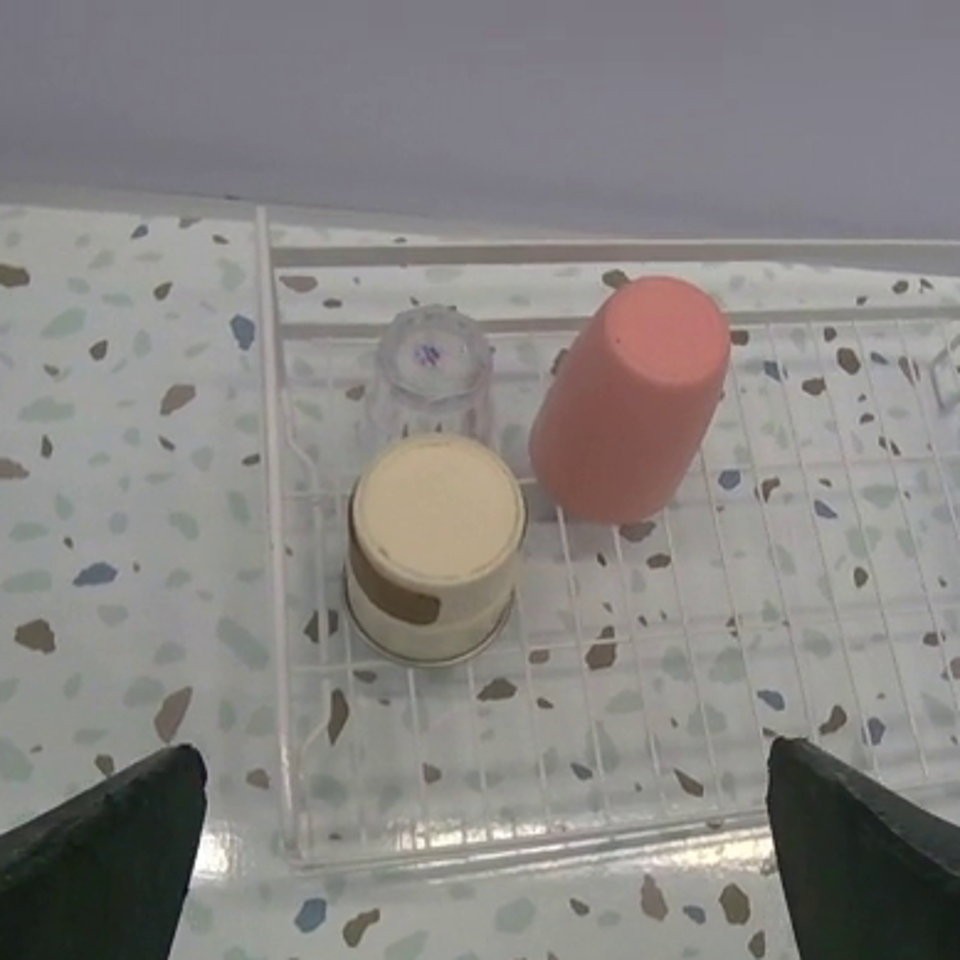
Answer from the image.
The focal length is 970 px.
<question>Please estimate the real-world length of the coral-red cup at pixel (633,396), taking its longest visible dimension.</question>
<answer>11.9 cm</answer>
<question>narrower than 14 cm, the cream-topped cup at pixel (435,507)? Yes or no?</question>
<answer>yes</answer>
<question>Can you estimate how wide the coral-red cup at pixel (633,396) actually is?</question>
<answer>6.5 cm</answer>
<question>Which lies at a shorter distance from the camera: the dish rack or the cream-topped cup at pixel (435,507)?</question>
<answer>the cream-topped cup</answer>
